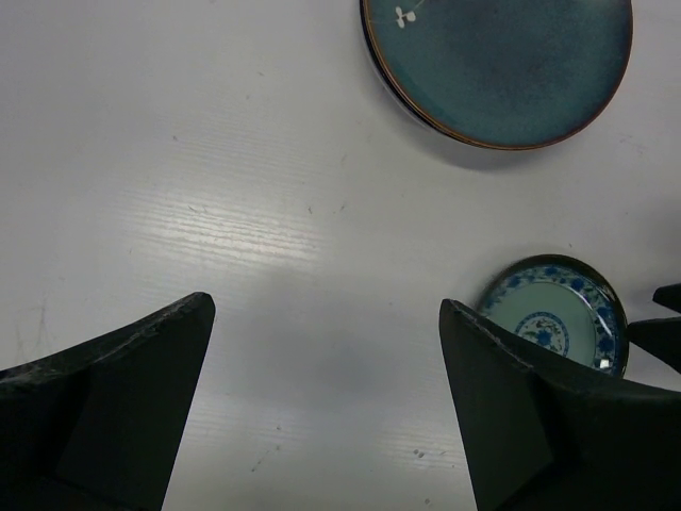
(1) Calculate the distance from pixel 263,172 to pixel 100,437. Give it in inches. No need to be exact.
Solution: 10 inches
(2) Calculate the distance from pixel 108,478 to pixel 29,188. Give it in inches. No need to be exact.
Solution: 12 inches
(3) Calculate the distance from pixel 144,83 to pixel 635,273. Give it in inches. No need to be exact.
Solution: 18 inches
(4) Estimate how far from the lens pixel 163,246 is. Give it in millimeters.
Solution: 316 millimeters
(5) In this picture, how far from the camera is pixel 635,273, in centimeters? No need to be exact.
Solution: 37 centimeters
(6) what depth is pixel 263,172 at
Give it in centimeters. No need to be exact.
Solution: 33 centimeters
